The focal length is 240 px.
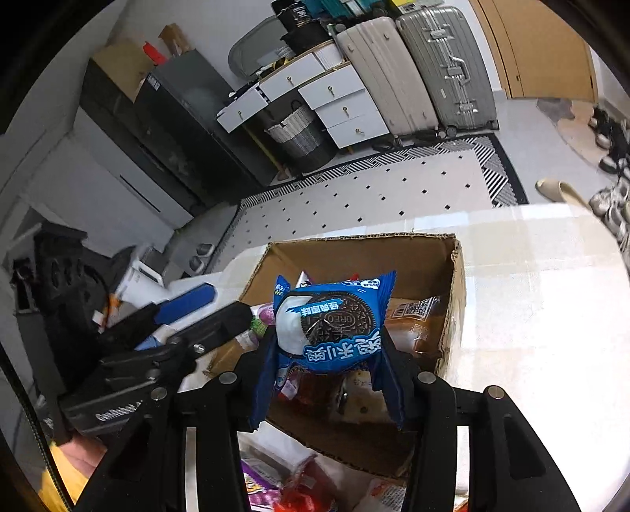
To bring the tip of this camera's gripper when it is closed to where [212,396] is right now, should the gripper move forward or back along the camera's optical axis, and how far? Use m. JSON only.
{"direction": "back", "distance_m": 0.067}

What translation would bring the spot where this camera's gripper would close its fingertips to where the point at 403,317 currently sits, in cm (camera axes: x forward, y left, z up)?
(4.4, -5.7, 0.4)

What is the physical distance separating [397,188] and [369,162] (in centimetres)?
37.9

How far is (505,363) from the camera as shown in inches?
6.73

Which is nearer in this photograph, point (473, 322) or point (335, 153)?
point (473, 322)

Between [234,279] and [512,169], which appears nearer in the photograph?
[234,279]

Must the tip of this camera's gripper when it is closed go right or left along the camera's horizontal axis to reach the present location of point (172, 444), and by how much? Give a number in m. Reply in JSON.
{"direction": "left", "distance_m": 0.044}

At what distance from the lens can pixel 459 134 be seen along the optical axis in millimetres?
1154

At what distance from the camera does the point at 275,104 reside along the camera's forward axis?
1.38 m

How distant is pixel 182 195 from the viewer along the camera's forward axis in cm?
246.8

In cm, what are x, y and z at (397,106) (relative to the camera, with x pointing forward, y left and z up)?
(113.3, -41.6, 97.8)

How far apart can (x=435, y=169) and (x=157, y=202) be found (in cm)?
329.3

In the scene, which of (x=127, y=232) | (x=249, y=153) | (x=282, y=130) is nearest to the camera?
(x=282, y=130)

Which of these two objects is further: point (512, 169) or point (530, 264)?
point (512, 169)

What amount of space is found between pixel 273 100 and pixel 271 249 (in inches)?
59.09

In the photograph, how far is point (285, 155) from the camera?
1.83m

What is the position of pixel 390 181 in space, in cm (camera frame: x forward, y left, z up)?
(124.5, -35.9, 51.1)

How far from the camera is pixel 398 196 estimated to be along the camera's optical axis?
1.15 m

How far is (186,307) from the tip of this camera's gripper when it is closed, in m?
0.13

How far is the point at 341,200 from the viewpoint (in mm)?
1373

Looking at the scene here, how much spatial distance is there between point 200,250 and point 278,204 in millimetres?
890

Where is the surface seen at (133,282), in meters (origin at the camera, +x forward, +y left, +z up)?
(0.787, 0.818, -0.037)

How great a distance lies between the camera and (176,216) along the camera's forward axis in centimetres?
283.2

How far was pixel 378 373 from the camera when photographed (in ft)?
0.32

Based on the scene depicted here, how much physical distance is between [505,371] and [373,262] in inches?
6.65

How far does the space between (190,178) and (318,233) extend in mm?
1805

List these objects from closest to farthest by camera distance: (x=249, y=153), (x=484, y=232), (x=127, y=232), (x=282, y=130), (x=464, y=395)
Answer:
(x=464, y=395), (x=484, y=232), (x=282, y=130), (x=249, y=153), (x=127, y=232)
